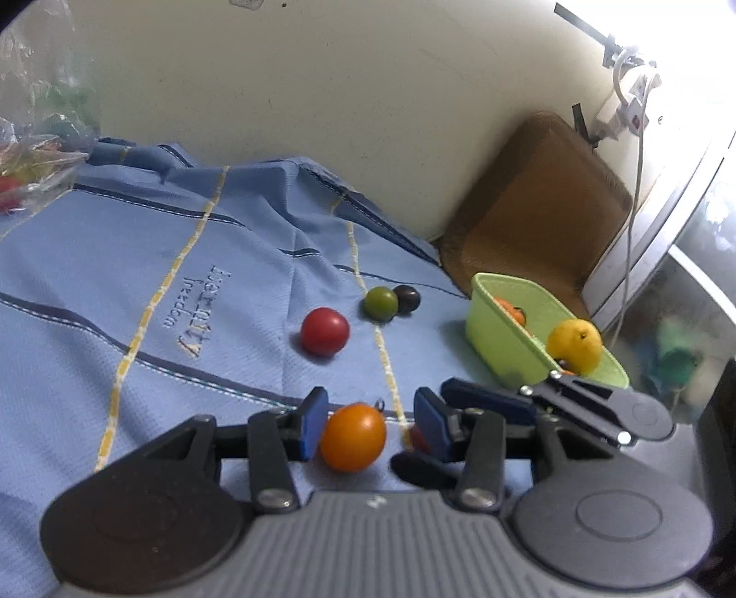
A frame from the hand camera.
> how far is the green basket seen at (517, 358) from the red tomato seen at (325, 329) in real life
152 mm
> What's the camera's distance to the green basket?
250 mm
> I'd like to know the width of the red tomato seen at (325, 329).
28 mm
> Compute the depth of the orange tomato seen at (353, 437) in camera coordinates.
134 mm
